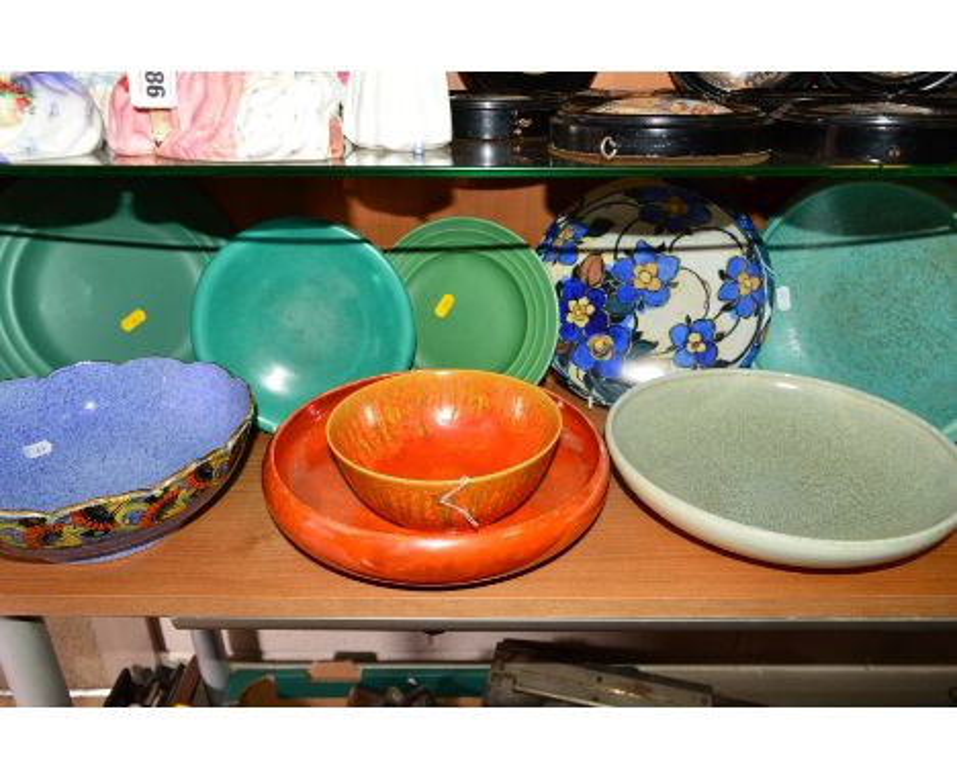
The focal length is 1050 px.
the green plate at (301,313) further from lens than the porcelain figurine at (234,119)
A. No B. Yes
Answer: B
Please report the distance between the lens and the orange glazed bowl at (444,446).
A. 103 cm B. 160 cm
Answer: A
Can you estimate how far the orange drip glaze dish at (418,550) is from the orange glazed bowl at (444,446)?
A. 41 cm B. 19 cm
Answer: B
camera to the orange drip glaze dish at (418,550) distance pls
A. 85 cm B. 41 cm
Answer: A
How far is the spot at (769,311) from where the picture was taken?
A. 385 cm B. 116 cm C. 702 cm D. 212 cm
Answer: B
